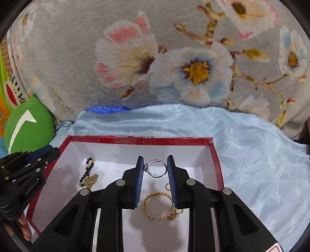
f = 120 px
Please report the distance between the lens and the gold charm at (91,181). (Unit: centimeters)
23.3 centimeters

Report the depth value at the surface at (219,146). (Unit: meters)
0.243 meters

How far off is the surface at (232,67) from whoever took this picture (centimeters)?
21.0 centimeters

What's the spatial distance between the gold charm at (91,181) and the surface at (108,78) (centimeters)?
26.5 centimeters

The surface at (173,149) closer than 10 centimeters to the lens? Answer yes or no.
no

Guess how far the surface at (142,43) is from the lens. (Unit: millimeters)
206 millimeters

